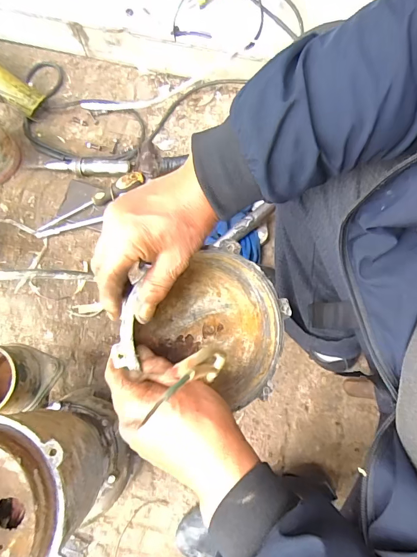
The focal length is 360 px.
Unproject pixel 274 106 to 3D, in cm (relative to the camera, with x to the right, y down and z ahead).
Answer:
(4.9, -12.8, 27.2)

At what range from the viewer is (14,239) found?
2.450 ft

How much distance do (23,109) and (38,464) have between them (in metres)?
0.73

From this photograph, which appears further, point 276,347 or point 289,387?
point 289,387

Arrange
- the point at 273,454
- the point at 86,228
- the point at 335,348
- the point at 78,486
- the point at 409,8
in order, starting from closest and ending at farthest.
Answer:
the point at 409,8
the point at 78,486
the point at 335,348
the point at 273,454
the point at 86,228

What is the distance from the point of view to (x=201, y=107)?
0.82m

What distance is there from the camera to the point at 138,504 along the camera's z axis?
2.043 ft

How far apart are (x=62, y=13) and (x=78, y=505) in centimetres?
89.2

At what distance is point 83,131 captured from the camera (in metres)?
0.80

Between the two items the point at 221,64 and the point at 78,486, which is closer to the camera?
the point at 78,486

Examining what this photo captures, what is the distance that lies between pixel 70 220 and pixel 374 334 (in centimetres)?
62.4

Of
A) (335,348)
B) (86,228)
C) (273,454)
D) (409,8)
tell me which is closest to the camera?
(409,8)

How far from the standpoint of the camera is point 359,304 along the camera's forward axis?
317 mm

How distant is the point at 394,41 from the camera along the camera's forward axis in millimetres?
255

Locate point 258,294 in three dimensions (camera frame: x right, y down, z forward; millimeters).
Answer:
(55, 18, 399)

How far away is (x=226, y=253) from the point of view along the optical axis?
36.8 centimetres

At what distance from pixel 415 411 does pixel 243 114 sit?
255 millimetres

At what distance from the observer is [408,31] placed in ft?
0.82

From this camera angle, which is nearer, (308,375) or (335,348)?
(335,348)

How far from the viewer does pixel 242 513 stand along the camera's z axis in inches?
9.49

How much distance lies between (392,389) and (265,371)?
117 millimetres

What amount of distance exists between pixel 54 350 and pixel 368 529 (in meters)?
0.60

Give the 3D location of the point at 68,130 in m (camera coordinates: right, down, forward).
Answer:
(-0.310, -0.326, 0.805)
